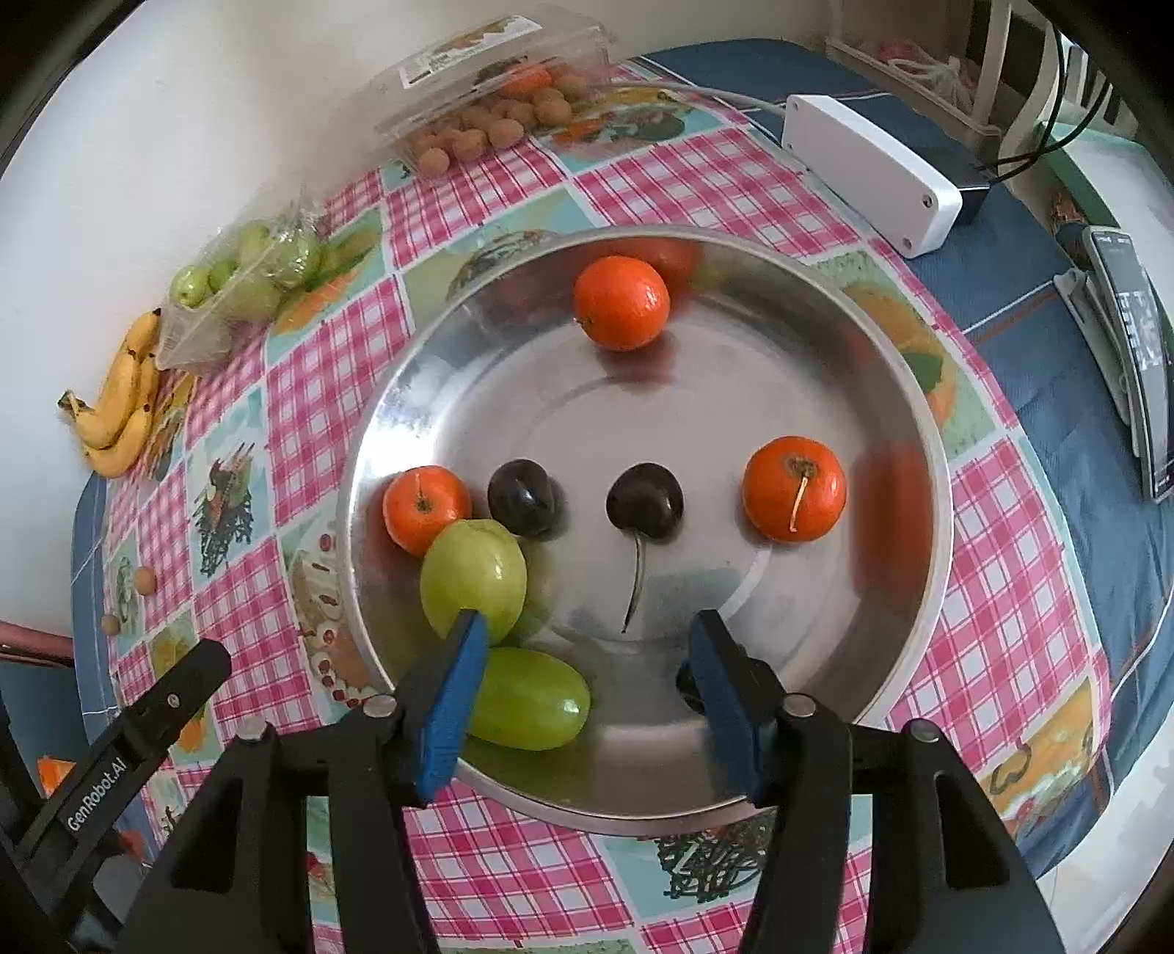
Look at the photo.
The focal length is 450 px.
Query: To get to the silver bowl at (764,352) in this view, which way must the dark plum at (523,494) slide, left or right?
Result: right
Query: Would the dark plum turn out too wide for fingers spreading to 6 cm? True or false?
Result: False.
